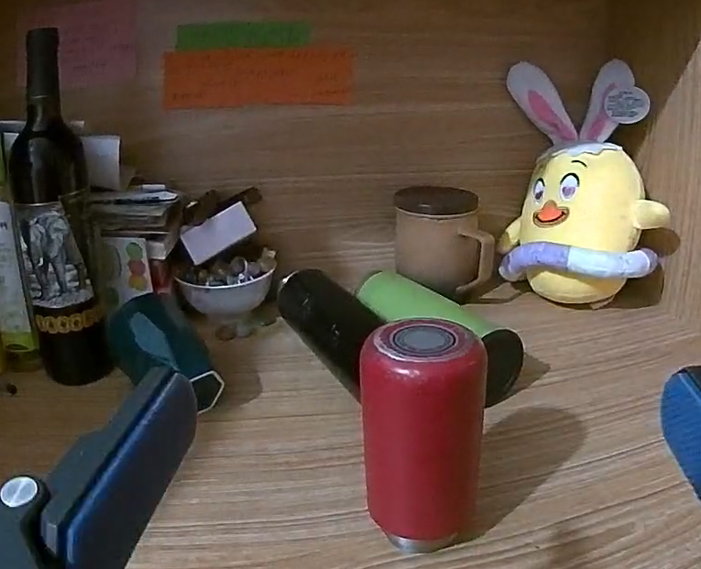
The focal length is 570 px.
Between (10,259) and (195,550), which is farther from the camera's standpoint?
(10,259)

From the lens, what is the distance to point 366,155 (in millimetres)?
625

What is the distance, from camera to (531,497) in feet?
1.081

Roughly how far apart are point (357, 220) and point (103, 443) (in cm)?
57.5

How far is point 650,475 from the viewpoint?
329 millimetres

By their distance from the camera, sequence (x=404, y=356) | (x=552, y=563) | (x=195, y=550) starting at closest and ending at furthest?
(x=404, y=356)
(x=552, y=563)
(x=195, y=550)

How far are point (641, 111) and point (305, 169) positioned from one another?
385 millimetres

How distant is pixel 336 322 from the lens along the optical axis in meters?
0.454

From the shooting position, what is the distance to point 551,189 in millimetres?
564

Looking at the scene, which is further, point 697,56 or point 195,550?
point 697,56

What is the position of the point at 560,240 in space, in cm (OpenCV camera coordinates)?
(21.3, -4.3, 54.5)

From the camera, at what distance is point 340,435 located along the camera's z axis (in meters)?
0.405

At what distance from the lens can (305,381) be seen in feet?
1.574

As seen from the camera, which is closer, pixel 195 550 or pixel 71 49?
pixel 195 550

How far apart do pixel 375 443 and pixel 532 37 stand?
53.4 centimetres

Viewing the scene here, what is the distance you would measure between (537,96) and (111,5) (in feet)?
1.617

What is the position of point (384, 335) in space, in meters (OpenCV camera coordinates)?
(0.016, 0.025, 0.269)

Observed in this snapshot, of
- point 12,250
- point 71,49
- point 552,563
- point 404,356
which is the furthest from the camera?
point 71,49

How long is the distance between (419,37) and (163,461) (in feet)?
1.910

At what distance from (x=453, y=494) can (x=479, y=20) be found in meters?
0.522

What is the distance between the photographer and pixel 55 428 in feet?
1.302

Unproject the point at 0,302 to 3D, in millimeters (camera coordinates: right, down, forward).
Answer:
(-324, 27, 447)

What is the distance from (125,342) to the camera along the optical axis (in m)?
0.425
